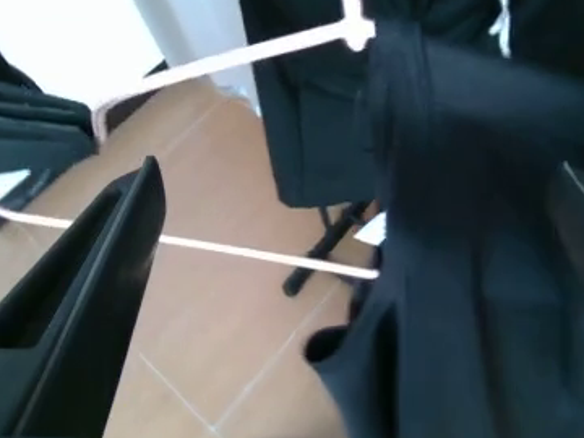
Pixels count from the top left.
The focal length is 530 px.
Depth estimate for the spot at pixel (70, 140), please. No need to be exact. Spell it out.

twenty-one centimetres

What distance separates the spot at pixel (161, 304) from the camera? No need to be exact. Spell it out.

one hundred forty-five centimetres

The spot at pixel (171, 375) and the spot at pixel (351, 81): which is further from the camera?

the spot at pixel (171, 375)

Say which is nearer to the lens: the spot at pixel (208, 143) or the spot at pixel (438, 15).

the spot at pixel (438, 15)

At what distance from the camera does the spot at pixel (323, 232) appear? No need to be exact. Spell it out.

one hundred fifty-five centimetres

